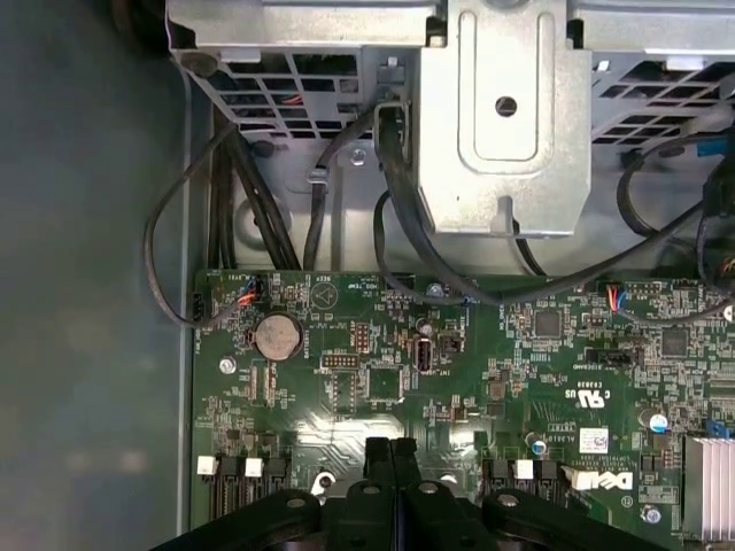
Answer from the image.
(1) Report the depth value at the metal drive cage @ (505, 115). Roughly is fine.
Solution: ~13 cm
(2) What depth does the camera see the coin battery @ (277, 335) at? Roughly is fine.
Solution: ~20 cm
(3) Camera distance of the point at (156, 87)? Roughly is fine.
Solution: ~17 cm
